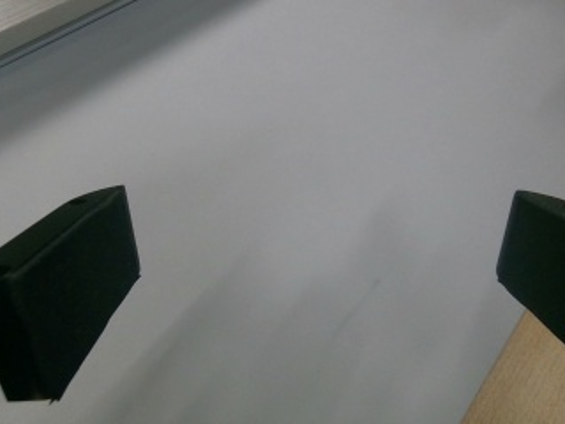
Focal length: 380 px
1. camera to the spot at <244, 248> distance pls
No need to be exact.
About 0.14 meters
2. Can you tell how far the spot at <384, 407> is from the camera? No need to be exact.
About 0.12 meters
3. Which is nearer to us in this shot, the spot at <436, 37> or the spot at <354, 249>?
The spot at <354, 249>
